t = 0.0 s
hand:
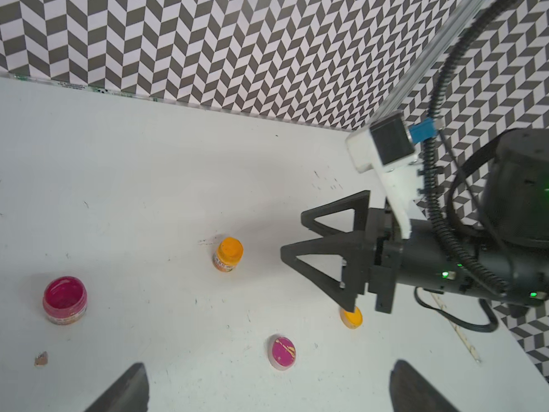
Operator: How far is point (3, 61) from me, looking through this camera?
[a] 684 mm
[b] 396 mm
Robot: [b]
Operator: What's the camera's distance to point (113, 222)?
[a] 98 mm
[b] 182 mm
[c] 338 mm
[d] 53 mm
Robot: [c]
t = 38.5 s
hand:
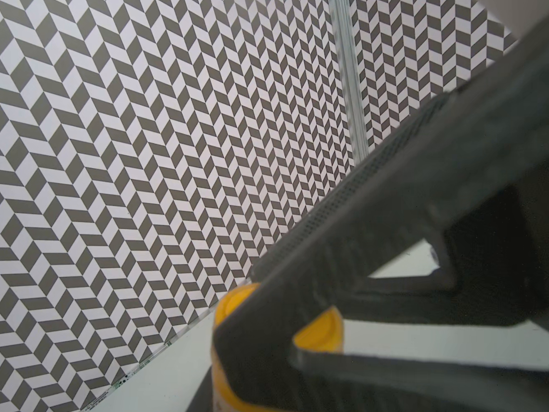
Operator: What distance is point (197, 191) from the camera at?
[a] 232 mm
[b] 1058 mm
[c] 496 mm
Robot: [c]
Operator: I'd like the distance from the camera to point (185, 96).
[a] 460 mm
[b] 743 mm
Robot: [a]
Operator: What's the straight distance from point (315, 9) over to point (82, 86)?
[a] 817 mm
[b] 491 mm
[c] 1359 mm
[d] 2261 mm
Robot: [b]
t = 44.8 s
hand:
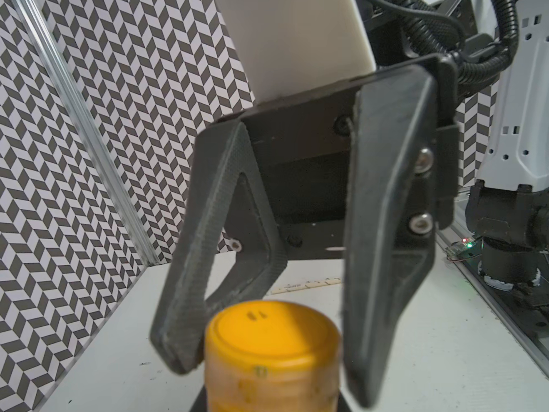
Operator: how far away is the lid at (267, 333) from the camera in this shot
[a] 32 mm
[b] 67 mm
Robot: [b]
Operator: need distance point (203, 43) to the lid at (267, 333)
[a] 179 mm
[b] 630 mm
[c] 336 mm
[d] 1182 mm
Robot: [b]
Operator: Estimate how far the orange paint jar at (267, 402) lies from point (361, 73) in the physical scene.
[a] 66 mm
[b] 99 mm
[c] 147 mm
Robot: [b]
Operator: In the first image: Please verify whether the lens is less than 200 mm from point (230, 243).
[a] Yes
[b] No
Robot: [b]
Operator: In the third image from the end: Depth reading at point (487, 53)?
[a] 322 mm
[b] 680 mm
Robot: [b]
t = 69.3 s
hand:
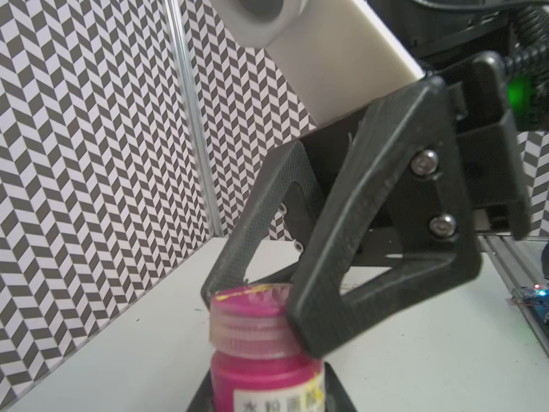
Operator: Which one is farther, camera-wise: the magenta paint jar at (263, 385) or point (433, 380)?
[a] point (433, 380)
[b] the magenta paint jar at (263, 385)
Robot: [a]
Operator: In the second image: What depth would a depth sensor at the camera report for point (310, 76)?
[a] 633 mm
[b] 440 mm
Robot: [a]
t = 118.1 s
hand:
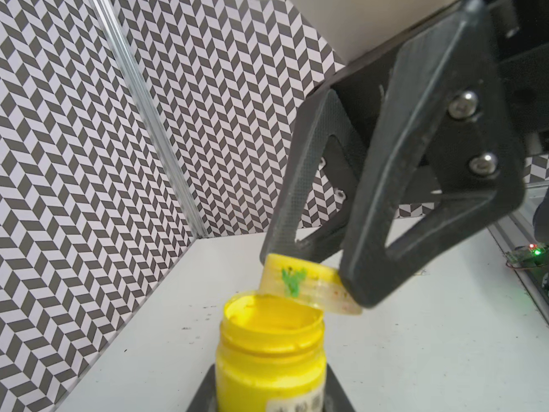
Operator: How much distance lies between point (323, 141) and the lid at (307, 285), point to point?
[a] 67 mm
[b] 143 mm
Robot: [a]
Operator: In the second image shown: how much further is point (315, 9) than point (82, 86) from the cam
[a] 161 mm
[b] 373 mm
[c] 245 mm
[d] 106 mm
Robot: [c]
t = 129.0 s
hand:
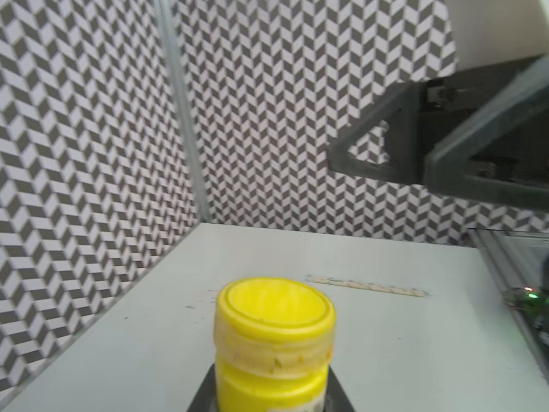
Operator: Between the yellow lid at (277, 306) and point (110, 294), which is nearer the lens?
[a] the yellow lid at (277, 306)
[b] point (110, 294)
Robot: [a]
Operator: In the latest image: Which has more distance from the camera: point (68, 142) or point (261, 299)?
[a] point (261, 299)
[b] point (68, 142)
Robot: [b]
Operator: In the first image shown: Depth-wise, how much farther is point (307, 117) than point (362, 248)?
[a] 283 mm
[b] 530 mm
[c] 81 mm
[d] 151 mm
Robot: [b]
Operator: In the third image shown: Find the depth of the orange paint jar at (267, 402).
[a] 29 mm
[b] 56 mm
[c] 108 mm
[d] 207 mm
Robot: [b]
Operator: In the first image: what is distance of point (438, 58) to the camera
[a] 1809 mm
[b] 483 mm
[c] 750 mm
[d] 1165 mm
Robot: [c]
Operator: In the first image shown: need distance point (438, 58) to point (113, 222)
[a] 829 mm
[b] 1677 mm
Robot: [a]
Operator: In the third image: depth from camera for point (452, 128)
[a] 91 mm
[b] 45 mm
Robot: [a]
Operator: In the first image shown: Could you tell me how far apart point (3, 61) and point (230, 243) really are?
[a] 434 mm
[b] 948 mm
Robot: [a]
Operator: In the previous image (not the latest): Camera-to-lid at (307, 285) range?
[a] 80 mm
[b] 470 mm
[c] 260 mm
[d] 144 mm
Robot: [a]
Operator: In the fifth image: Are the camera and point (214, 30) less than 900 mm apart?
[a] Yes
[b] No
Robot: [a]
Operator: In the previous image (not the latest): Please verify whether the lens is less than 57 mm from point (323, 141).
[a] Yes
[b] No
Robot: [b]
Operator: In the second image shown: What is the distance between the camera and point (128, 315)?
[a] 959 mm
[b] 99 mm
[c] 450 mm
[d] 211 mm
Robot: [c]
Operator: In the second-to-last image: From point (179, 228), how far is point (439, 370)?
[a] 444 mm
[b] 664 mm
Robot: [b]
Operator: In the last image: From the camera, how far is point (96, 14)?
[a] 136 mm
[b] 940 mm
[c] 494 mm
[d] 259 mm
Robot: [c]
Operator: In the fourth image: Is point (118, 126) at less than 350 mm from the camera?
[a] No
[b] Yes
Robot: [a]
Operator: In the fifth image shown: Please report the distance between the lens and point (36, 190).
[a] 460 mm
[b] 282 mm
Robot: [a]
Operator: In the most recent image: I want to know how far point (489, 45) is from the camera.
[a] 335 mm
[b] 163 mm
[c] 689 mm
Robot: [b]
